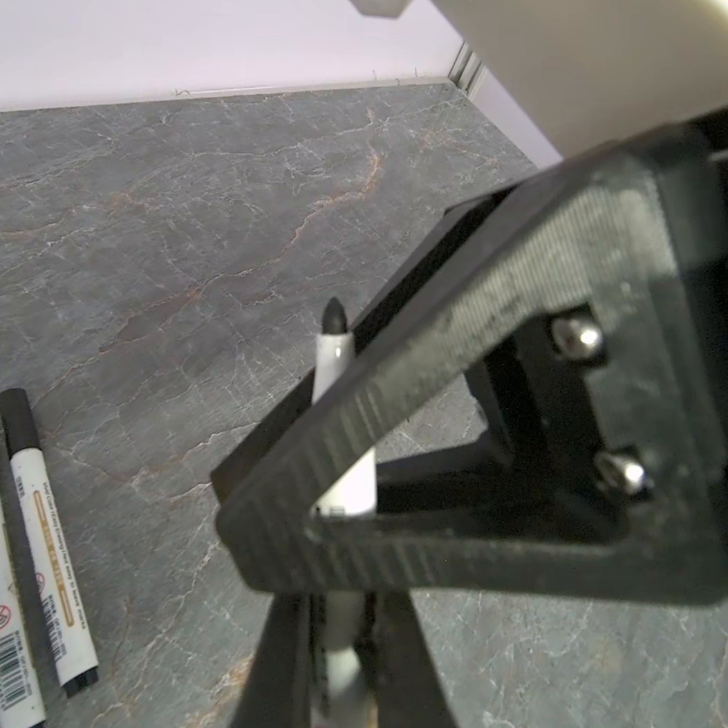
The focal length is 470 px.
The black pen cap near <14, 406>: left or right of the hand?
left
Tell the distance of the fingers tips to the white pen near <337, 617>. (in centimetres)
1.2 centimetres
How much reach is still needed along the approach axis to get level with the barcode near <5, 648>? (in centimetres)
5.4 centimetres
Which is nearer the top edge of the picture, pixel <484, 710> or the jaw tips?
the jaw tips
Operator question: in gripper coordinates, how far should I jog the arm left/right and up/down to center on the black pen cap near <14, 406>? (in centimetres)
15.8 centimetres left / 5.0 centimetres down
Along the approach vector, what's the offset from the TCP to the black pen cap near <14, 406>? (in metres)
0.137 metres
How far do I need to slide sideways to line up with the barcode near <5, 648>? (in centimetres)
12.9 centimetres left
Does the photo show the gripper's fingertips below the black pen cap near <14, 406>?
yes
